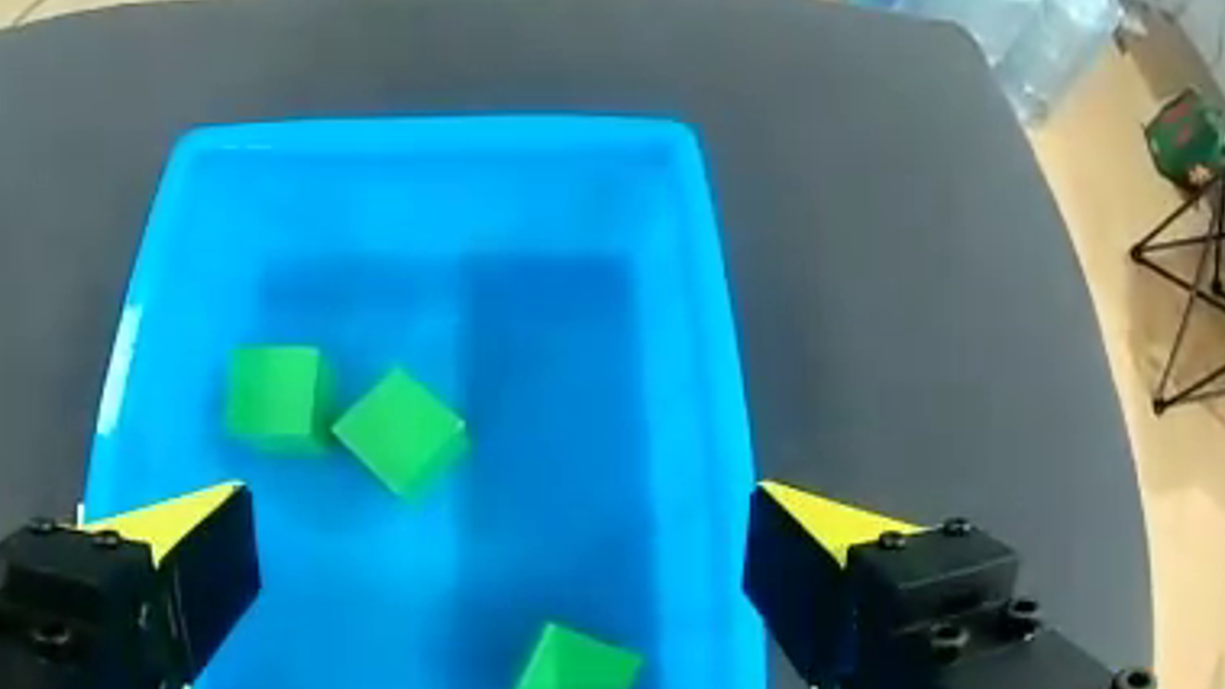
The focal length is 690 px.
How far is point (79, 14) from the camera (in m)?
0.350
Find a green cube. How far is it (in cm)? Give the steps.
Location: (408, 438)
Endpoints: (365, 394), (440, 470)
Apparent size = √((440 − 365)² + (470 − 394)²) = 107 px
Real size ≈ 3.2 cm
Depth = focal length × real size / apparent size = 690 × 3.2 / 107 = 20.6 cm
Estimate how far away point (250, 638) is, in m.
0.188
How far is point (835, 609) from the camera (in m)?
0.082
